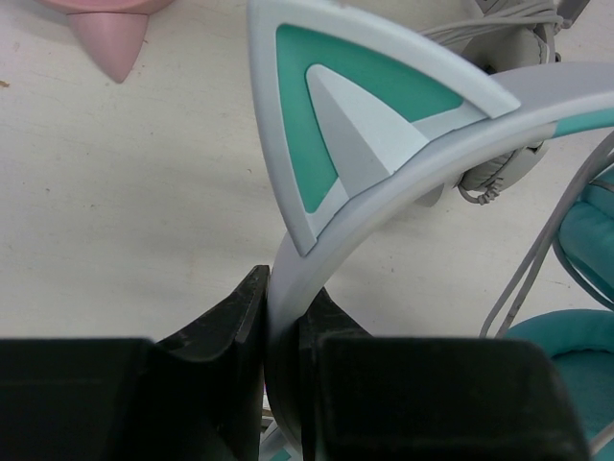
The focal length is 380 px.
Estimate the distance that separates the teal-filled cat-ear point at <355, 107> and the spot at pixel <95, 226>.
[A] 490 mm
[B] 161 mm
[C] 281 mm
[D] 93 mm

[C]

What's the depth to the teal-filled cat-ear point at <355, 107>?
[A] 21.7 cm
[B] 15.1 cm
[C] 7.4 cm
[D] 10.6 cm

[C]

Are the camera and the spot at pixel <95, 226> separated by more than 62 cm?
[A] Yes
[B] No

[B]

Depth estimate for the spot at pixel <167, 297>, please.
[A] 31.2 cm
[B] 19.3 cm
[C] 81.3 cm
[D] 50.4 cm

[A]

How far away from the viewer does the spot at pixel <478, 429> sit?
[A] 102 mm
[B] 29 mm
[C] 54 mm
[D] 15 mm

[B]

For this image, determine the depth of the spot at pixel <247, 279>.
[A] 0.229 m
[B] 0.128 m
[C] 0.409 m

[B]

